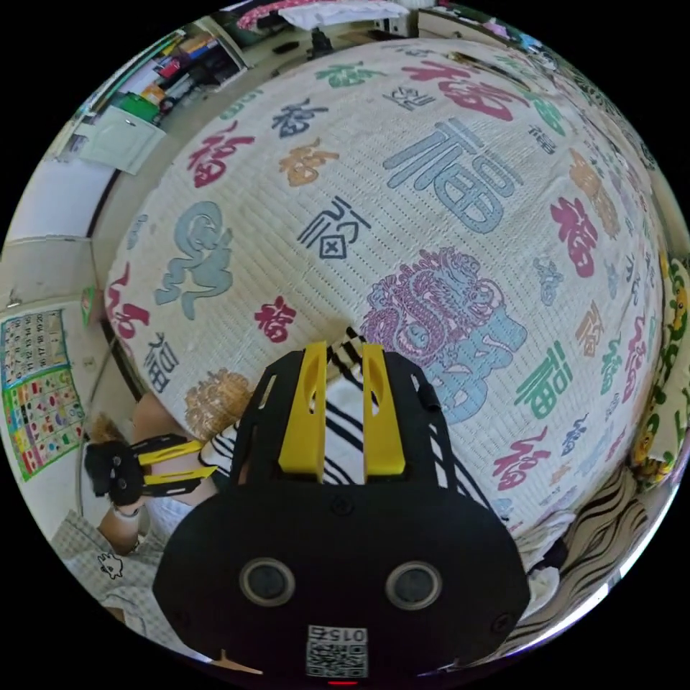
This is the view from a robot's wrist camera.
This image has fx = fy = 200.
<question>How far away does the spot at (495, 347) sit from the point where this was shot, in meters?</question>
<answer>about 0.174 m</answer>
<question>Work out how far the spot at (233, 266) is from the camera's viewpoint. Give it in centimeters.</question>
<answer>about 19.1 cm</answer>
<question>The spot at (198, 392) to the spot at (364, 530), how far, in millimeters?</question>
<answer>about 281 mm</answer>
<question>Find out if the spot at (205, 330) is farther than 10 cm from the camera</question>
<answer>yes</answer>
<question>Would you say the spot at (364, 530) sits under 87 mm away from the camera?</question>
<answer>yes</answer>
